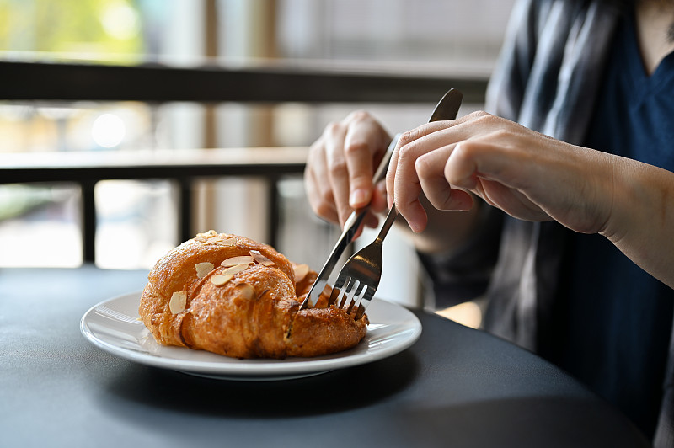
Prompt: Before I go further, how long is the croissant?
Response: roughly 12.5 cm

